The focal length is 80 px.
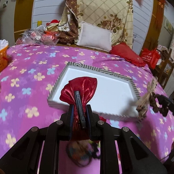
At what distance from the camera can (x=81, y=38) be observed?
0.795 metres

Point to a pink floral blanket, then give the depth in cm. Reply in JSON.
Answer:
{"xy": [29, 69], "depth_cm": 31.6}

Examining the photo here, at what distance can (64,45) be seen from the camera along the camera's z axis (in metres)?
0.750

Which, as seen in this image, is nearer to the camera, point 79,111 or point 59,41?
point 79,111

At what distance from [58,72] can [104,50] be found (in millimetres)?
693

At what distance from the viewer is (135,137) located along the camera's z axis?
0.172 ft

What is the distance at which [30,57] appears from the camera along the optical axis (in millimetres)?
391

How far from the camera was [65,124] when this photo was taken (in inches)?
2.84

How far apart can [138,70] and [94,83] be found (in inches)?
26.27

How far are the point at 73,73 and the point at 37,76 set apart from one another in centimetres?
15.5

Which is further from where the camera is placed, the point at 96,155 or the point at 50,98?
the point at 50,98

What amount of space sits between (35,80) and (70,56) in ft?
0.967

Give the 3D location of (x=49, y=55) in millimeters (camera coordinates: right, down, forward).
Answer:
(-229, -203, 451)

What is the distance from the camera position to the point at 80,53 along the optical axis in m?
0.548

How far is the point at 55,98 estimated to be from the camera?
9.50 inches

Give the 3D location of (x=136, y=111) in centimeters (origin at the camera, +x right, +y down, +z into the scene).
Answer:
(20.3, 9.6, 28.0)

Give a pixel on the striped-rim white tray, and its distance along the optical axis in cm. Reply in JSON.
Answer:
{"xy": [133, 87], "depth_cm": 34.1}

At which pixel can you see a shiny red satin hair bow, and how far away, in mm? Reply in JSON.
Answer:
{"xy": [80, 87], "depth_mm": 121}

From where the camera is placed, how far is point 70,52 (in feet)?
1.721

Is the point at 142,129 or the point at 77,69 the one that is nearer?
the point at 142,129
